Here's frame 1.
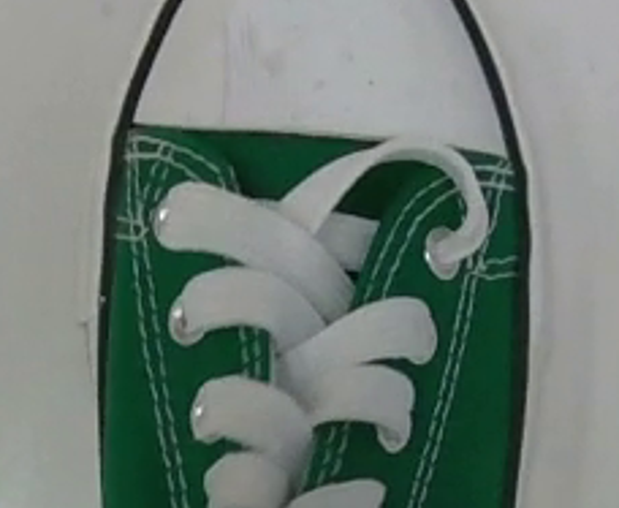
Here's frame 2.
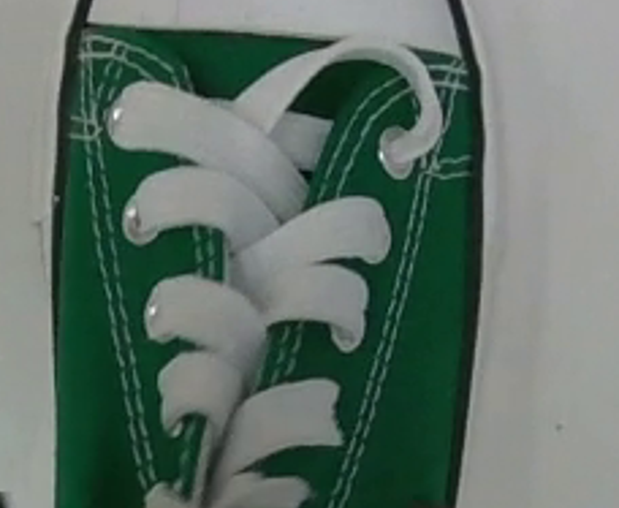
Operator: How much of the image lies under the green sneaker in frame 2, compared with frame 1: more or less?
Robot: more
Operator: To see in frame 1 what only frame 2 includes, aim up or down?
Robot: down
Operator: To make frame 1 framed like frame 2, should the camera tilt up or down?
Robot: down
